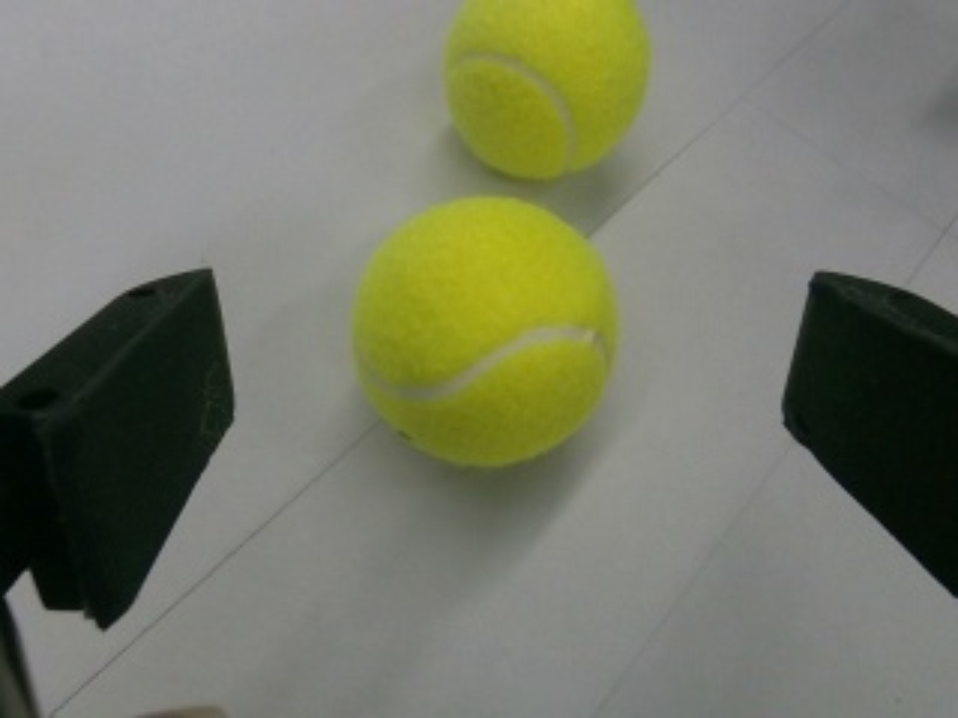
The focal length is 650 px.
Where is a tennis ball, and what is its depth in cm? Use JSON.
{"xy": [486, 306], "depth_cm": 13.4}
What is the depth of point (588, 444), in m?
0.19
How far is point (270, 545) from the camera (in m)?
0.17
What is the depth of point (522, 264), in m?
0.14
